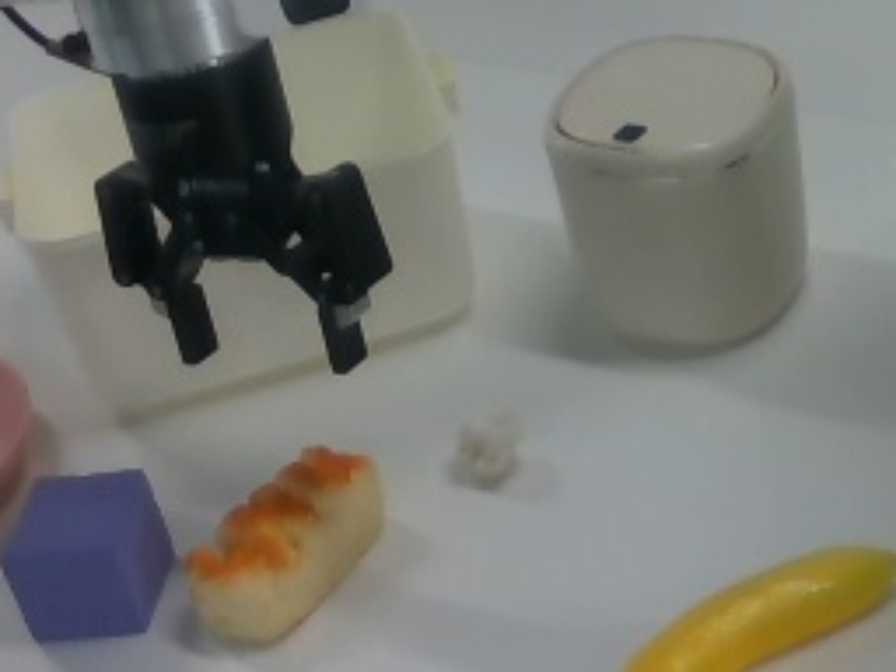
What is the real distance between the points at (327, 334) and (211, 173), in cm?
9.8
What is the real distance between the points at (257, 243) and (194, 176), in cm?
4.6
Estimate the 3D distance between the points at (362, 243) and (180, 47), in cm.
12.9
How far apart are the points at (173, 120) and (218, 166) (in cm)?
2.9
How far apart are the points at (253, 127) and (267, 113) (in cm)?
1.1
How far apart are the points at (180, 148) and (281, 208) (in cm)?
5.5
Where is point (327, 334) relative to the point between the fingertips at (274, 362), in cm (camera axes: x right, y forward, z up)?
3.4, -3.8, 1.6
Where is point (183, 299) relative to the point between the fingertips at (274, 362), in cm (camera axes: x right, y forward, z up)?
-4.6, 0.3, 3.1
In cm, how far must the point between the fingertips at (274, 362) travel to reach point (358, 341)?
5.6
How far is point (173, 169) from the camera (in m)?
0.98
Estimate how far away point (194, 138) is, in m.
0.97
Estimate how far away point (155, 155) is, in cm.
98.2
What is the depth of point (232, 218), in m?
1.00
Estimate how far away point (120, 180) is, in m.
1.04
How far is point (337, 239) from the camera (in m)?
0.99
